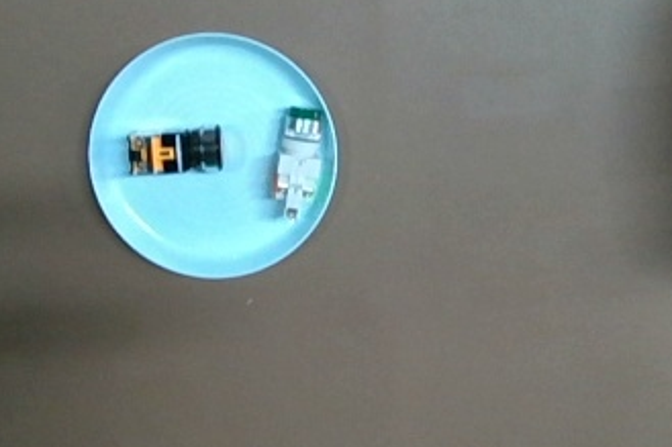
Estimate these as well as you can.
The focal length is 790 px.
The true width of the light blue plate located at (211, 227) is 18.6 cm.
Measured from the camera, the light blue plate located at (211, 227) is 61.3 cm away.
